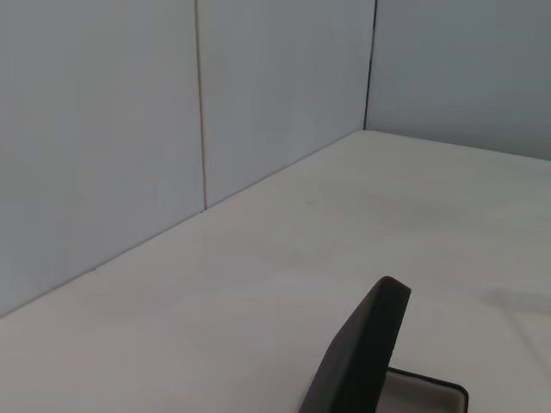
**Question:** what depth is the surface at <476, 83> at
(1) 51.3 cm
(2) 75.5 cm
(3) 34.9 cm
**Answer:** 2

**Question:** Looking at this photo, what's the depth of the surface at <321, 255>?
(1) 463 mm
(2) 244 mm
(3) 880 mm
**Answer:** 1

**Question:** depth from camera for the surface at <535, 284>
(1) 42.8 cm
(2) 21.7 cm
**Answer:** 1

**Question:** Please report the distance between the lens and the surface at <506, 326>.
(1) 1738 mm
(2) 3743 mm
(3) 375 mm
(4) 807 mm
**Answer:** 3

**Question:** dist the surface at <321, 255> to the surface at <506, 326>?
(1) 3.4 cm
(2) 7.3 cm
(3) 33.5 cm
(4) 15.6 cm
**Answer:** 4

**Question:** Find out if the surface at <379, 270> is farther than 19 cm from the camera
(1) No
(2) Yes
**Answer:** 2

